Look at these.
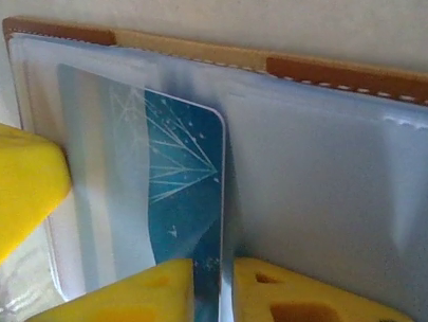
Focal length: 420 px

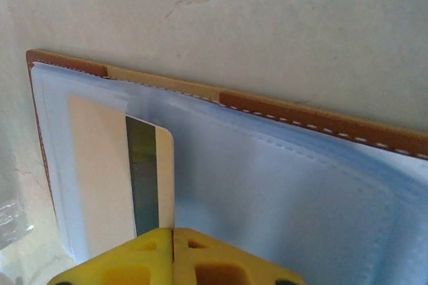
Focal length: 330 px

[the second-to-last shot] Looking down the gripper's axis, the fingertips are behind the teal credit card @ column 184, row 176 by 0.9 cm.
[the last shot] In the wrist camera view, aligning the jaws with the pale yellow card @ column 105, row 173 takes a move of 2.5 cm to the left and 0.2 cm up.
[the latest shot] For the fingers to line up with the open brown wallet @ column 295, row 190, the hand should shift 2.8 cm to the right.
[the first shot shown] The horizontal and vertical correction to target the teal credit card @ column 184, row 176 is 0.6 cm to the left and 2.2 cm up.
